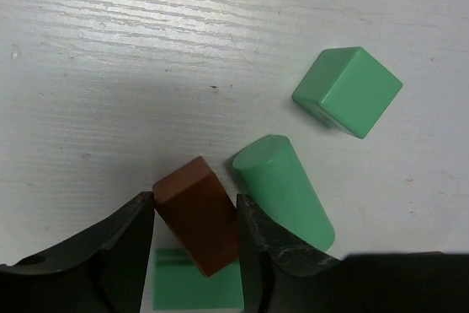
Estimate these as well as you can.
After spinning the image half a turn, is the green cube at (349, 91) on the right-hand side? no
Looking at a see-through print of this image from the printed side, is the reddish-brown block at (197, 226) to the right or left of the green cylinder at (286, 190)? left
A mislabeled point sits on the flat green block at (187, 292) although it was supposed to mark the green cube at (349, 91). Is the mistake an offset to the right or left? left
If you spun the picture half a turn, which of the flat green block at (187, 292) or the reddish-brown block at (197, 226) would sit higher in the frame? the flat green block
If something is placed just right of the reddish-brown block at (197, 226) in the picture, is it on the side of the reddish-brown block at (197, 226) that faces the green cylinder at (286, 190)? yes
